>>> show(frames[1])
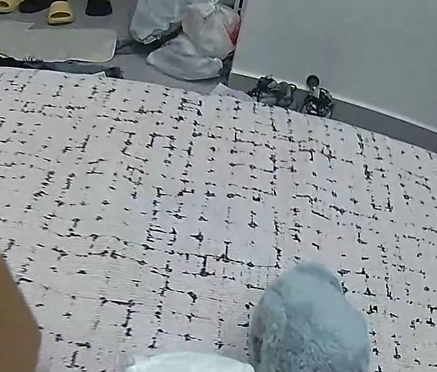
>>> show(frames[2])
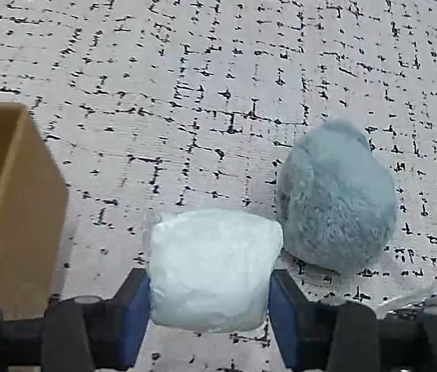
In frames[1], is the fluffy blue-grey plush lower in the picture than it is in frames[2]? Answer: Yes.
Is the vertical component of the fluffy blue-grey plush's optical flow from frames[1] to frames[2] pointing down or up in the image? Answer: Up.
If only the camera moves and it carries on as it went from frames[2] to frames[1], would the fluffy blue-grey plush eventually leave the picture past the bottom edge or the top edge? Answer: The bottom edge.
